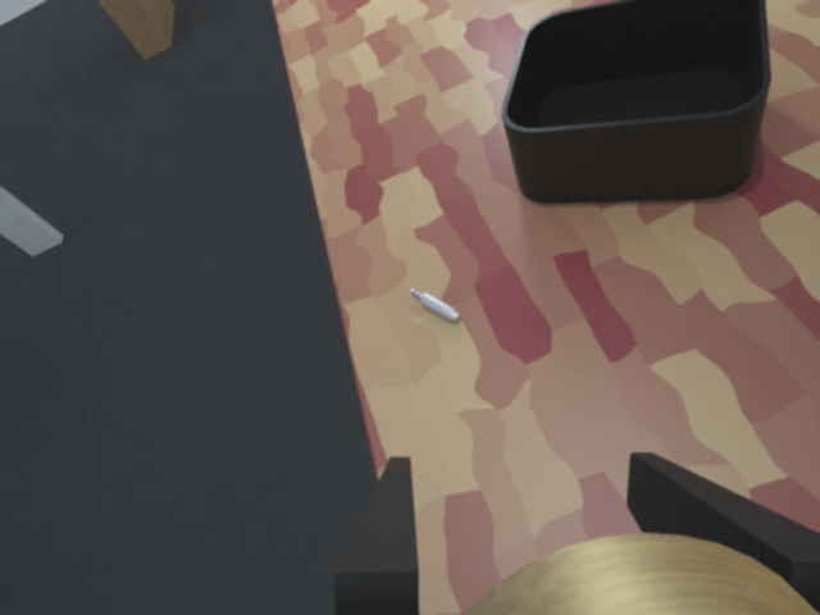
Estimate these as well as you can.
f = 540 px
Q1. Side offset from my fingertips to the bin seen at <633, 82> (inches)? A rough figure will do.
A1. About 6 inches right, I think.

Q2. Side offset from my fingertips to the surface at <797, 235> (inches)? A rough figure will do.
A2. About 8 inches right, I think.

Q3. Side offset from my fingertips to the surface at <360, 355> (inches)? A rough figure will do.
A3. About 2 inches left, I think.

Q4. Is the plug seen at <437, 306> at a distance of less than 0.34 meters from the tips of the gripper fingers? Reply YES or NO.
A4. YES

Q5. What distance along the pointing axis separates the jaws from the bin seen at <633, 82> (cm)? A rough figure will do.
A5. 32 centimeters or so.

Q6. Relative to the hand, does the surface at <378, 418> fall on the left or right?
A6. Left, that's it.

